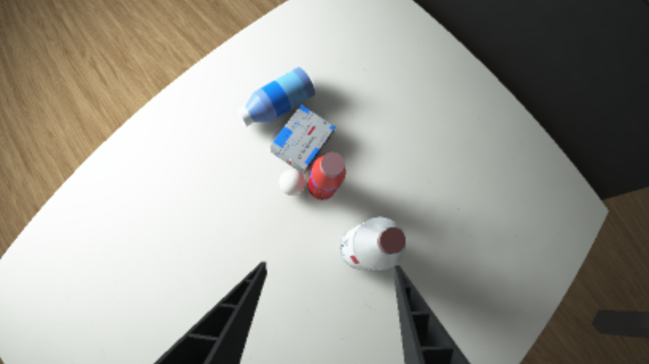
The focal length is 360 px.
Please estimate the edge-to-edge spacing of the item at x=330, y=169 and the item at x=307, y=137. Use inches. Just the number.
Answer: 0.4
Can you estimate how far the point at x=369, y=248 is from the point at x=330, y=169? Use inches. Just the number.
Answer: 4.3
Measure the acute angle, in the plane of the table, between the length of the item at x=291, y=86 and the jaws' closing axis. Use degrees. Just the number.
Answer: 38
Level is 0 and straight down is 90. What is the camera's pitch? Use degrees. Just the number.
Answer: 75
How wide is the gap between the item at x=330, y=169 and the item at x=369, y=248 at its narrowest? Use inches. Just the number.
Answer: 2.3
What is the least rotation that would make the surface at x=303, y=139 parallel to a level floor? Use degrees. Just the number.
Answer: 0
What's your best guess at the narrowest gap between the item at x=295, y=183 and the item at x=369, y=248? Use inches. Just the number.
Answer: 3.6
